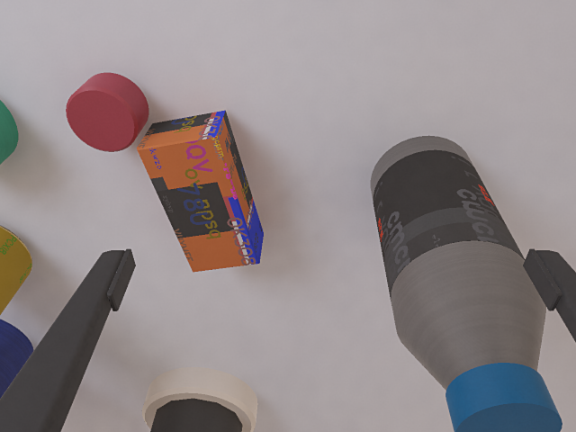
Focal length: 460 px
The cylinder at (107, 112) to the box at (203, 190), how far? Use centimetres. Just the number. 5.5
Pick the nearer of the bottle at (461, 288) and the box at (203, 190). bottle
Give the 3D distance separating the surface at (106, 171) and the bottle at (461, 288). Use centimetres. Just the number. 19.0
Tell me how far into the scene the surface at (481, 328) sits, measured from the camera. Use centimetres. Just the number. 14.4
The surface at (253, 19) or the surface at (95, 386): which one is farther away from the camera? surface at (95, 386)
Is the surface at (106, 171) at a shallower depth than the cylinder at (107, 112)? No
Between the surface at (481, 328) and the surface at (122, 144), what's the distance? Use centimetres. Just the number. 17.1
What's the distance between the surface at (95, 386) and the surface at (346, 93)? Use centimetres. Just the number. 31.1
